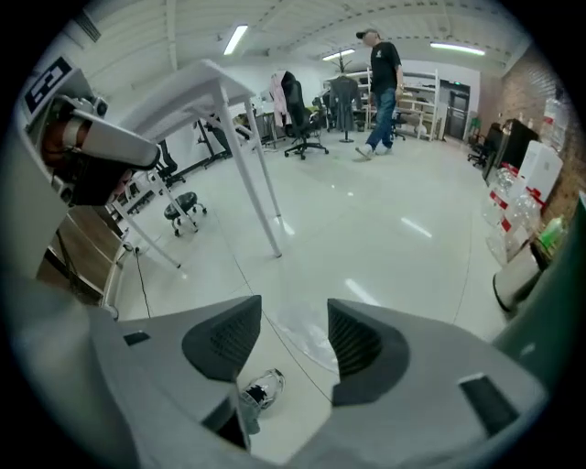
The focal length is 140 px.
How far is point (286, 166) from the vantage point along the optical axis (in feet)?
5.223

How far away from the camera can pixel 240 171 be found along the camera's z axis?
0.370m

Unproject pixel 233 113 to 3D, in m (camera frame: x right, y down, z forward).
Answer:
(-1.559, -3.007, 2.652)

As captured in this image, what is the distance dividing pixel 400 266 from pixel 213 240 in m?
1.066

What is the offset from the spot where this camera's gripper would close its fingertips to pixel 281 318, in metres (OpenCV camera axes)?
(-0.044, 0.274, 0.367)

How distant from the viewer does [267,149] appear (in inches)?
98.60

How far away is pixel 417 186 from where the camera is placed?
3.042ft

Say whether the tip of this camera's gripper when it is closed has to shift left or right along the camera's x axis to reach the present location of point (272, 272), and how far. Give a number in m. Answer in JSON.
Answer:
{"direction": "left", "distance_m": 0.097}

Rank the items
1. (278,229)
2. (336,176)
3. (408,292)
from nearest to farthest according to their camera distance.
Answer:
(408,292) → (278,229) → (336,176)

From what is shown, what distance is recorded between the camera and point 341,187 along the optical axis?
1.051 meters

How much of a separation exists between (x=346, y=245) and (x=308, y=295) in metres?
0.309

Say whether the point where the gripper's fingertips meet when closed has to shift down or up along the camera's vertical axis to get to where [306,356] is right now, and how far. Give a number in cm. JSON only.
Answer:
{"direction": "down", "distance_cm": 36.3}

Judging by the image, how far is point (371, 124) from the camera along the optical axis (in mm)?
3243

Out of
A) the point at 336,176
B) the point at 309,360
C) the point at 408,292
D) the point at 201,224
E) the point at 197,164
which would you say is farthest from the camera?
the point at 197,164

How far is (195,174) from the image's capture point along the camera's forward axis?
8.042 ft

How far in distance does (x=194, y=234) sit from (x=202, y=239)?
0.144 meters

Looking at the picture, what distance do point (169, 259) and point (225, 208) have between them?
60.3cm

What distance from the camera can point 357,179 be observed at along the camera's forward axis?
3.672 ft

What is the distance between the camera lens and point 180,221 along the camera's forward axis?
1.110m

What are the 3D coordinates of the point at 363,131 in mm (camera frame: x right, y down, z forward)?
(1866, -2769, 3053)

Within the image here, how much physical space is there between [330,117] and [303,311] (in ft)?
14.081

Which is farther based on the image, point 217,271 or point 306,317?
point 217,271

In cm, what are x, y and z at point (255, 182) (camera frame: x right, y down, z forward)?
(-41.2, -52.5, 138.1)

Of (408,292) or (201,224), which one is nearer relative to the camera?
(408,292)

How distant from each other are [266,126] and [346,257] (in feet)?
14.009

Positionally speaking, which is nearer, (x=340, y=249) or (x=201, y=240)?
(x=340, y=249)

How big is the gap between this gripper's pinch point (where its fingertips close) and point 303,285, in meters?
0.479
